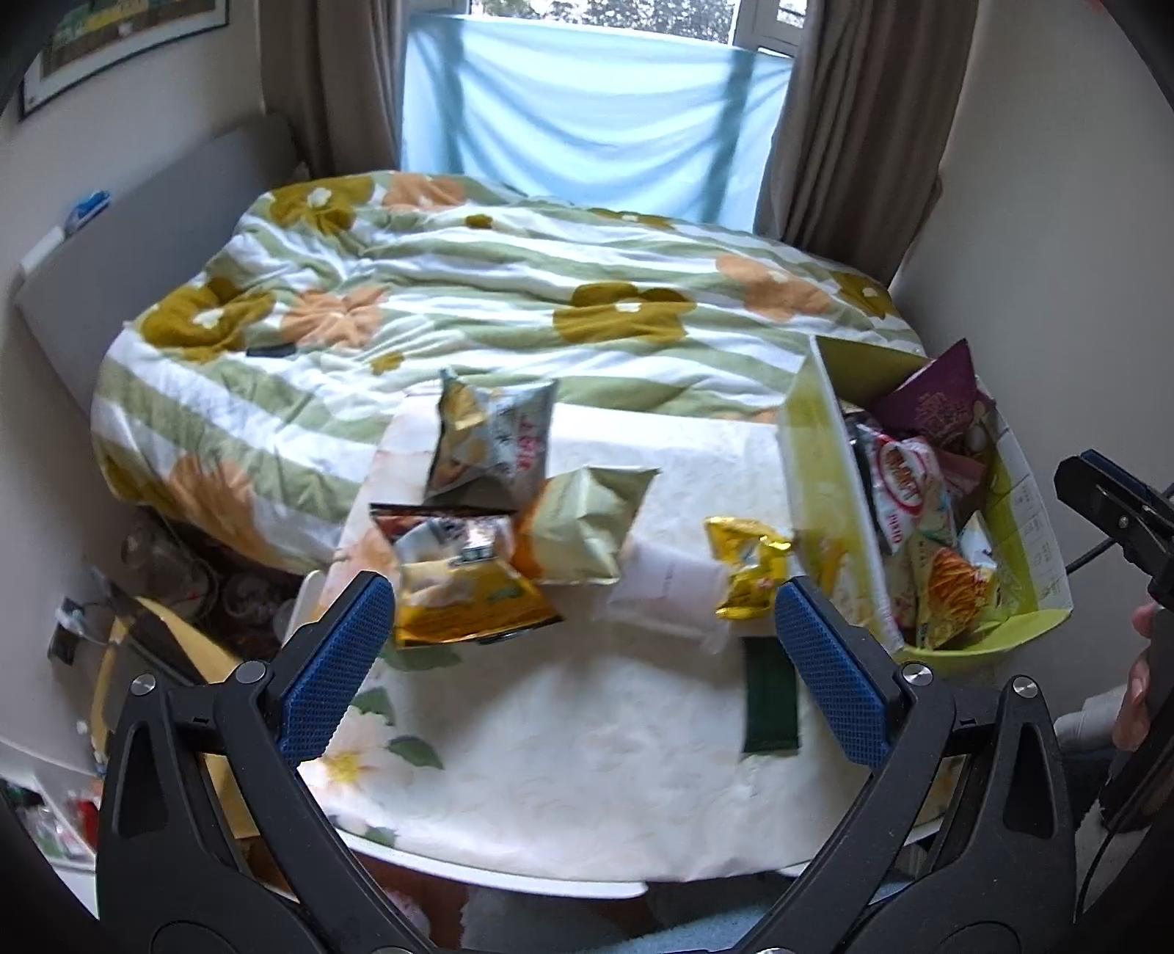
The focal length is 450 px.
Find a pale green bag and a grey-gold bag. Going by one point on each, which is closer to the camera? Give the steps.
Pale green bag: pixel (587, 528), depth: about 30.2 cm
Grey-gold bag: pixel (491, 444), depth: about 34.6 cm
Depths: 30.2 < 34.6
Answer: pale green bag
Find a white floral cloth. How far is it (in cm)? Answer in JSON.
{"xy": [572, 748], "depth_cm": 26.7}
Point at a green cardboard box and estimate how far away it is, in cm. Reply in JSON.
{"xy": [814, 470], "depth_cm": 35.4}
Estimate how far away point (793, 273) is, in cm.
107.2
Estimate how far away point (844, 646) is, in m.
0.074
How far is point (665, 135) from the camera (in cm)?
121.4
